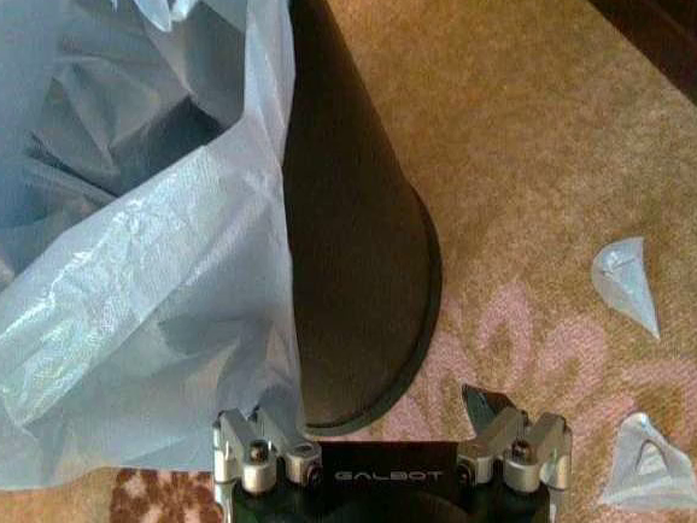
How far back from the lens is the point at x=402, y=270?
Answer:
29.7cm
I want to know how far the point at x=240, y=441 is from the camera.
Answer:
13.1cm
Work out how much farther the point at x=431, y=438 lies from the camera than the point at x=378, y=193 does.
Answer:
6.8cm
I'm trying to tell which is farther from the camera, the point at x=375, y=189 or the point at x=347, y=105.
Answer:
the point at x=375, y=189
